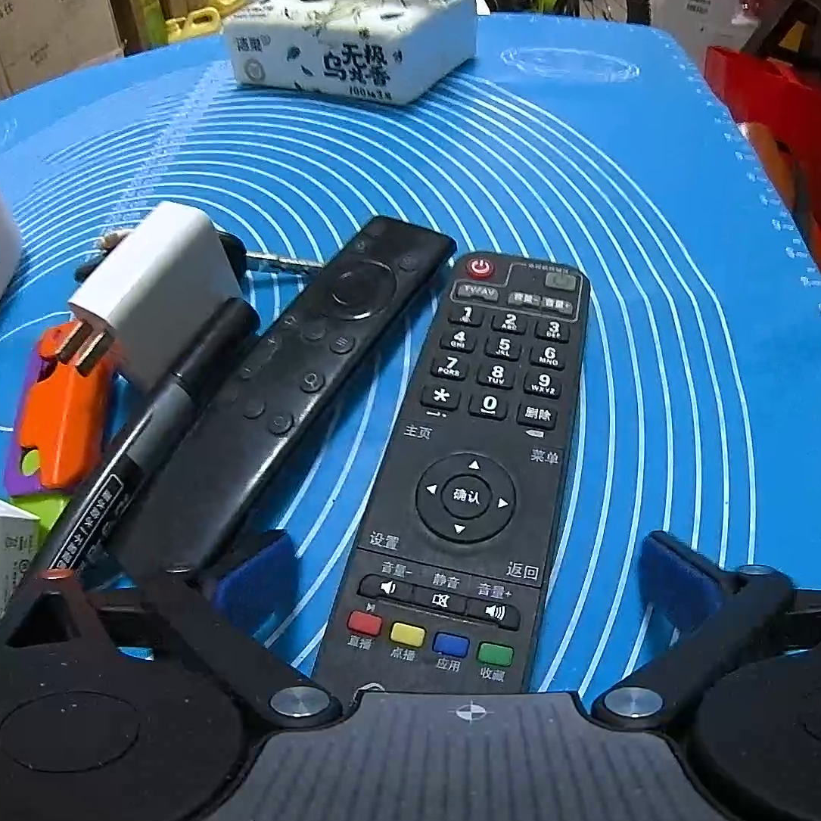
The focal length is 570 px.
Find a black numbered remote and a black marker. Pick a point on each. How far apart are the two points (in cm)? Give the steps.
Black numbered remote: at (481, 452), depth ≈ 15.2 cm
Black marker: at (148, 436), depth ≈ 15.4 cm
Gap across the image ≈ 10.2 cm
Depth gap = 15.4 - 15.2 = 0.2 cm
Distance = √(gap across the image² + depth gap²) = √(10.2² + 0.2²) = 10.2 cm
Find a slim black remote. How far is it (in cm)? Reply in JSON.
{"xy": [300, 376], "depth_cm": 17.2}
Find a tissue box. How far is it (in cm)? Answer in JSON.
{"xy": [360, 39], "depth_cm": 24.9}
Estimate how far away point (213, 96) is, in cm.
30.5
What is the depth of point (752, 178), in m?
0.259
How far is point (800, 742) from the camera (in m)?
0.045
